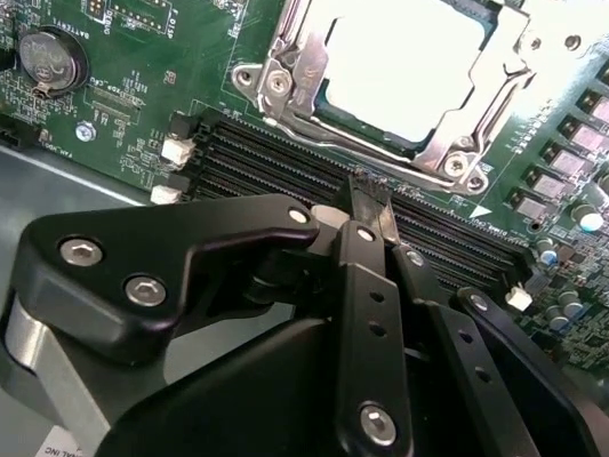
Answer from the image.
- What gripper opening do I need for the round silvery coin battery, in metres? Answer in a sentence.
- I'd estimate 0.023 meters.
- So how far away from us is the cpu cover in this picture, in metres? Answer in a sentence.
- It's 0.162 meters away.
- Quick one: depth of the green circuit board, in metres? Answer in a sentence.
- The depth is 0.153 meters.
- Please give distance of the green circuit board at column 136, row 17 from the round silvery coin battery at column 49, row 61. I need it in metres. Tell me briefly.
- Estimated: 0.036 meters.
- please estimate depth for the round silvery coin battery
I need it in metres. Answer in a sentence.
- I'd say 0.158 meters.
